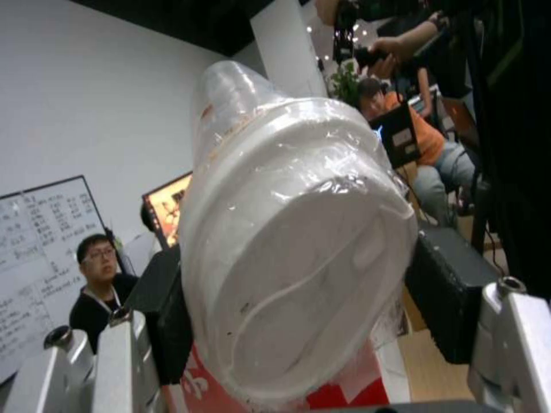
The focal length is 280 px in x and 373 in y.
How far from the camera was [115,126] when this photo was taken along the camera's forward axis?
10.283ft

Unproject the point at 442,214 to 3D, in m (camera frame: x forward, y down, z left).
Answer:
(1.905, 0.030, -1.153)

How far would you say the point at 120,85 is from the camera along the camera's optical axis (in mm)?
3346

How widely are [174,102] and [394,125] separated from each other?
3488mm

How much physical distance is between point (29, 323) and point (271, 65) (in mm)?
4641

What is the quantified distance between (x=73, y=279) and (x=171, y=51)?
10.233 ft

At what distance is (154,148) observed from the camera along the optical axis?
3570 mm

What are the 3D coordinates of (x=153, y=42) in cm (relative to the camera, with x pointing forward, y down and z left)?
(408.3, -184.0, 179.1)

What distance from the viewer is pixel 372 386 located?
0.279 m

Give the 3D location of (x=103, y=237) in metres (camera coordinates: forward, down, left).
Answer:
(1.725, 0.135, 1.068)

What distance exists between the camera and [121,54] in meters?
3.490

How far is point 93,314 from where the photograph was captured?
5.215 ft

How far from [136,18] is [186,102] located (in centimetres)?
105.3

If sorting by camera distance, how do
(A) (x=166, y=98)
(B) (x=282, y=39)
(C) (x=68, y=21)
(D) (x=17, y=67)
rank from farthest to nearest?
(B) (x=282, y=39), (A) (x=166, y=98), (C) (x=68, y=21), (D) (x=17, y=67)

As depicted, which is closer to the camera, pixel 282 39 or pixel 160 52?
pixel 160 52

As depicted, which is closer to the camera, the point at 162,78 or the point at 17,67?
the point at 17,67

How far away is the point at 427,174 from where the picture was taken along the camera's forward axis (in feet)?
6.465

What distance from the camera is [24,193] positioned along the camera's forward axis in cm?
215.9

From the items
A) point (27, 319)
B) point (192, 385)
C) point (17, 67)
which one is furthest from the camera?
point (17, 67)

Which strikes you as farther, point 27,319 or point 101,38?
point 101,38

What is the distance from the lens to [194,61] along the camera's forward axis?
490.8 cm

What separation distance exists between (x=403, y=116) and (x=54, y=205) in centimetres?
272.3

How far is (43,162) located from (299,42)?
417.0 centimetres
